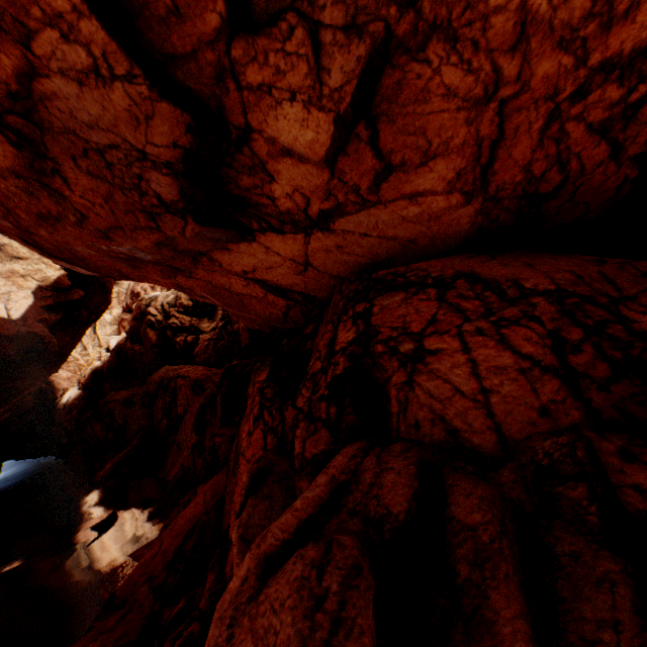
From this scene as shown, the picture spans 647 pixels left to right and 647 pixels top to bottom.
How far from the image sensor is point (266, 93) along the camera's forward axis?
205 inches

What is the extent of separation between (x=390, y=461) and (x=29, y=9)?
7.80 meters

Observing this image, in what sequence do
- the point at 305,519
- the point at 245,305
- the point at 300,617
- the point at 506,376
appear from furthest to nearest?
the point at 245,305 > the point at 506,376 > the point at 305,519 > the point at 300,617

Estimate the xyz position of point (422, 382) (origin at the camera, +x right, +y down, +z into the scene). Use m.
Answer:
(1.44, 0.86, 4.73)

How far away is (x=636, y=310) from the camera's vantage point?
4.32 metres

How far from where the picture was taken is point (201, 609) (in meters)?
5.42

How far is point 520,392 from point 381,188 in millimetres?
4472

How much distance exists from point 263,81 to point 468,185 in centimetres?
394

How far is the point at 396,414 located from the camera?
4805 millimetres

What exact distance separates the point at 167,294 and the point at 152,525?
30.9 m

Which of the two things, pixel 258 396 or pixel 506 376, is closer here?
pixel 506 376

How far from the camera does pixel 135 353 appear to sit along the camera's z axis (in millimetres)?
39219

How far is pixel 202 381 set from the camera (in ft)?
91.1

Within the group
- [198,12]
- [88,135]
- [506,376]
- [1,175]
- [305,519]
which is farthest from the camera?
[1,175]

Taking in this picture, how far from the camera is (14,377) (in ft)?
71.3

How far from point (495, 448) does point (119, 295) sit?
63211 millimetres

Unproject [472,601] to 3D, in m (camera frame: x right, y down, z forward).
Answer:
(1.13, 2.10, 2.45)

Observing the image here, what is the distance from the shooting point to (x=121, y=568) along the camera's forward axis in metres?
14.3

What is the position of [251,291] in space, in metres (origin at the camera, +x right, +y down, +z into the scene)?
(-2.51, -1.11, 11.25)

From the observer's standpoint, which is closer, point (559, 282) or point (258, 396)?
point (559, 282)

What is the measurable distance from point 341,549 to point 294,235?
683 centimetres

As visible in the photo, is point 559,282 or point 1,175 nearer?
point 559,282

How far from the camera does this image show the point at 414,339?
16.6 ft
